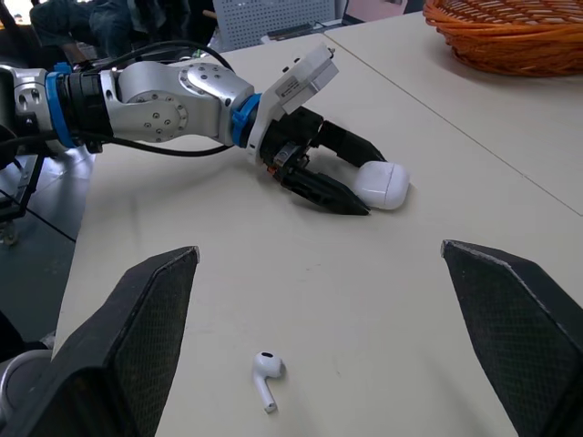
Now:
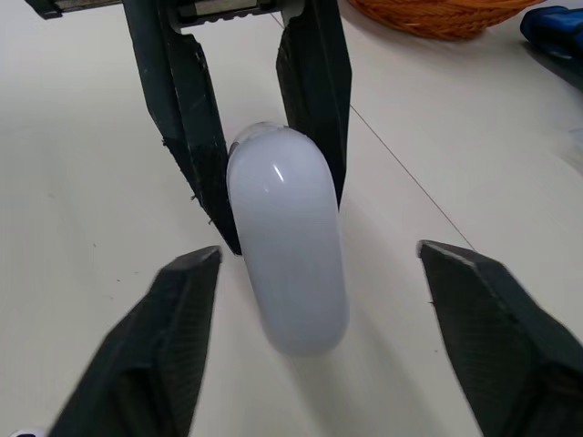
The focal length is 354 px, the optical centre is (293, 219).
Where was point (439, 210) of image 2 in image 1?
[577, 217]
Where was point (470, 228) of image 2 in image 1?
out of view
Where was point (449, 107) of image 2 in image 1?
[577, 131]
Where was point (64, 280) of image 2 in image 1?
[267, 268]
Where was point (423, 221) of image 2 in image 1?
[559, 226]
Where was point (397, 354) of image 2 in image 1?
hidden
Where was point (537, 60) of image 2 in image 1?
out of view
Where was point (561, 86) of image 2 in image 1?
out of view
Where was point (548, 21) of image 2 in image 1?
out of view
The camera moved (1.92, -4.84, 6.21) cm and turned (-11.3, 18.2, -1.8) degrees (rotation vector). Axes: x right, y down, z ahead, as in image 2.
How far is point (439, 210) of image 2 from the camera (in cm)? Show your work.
Match in image 1: (577, 217)
Lens distortion: small
Corrected for the turn = (577, 217) rotated by (11.3, -18.2, 1.8) degrees = (429, 158)
Disparity in y = 158 − 210 = -52 px
Pixels from centre = 158 − 219 = -61 px
Depth = (focal length × move down − pixels from centre × move ahead) / disparity = (354 × (-4.84) − (-61) × 6.21) / (-52) = (-1713.36 − (-378.81)) / (-52) = -1334.55 / (-52) = 25.7 cm
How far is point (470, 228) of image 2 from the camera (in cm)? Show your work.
Match in image 1: out of view, so can't triangulate
Depth ≈ 25.4 cm
